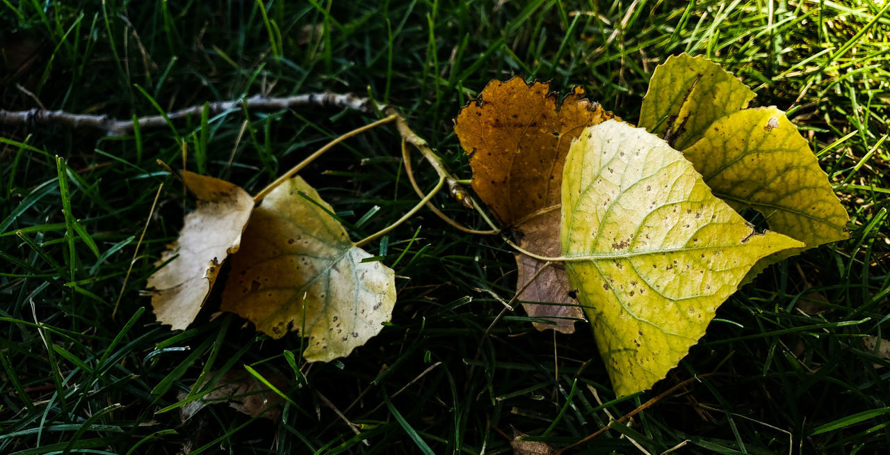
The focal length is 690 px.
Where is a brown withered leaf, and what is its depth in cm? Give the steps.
Position in the image: (528, 179)
Opposite edges: (514, 77), (549, 327)
Size in pixels = sqrt((549 - 514)^2 + (327 - 77)^2) = 252 px
True size: about 6.3 cm
Distance = focal length * true size / size in pixels = 690 * 6.3 / 252 = 17.2 cm
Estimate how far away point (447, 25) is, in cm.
23.5
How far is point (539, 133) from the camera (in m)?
0.17
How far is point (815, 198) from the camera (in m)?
0.16
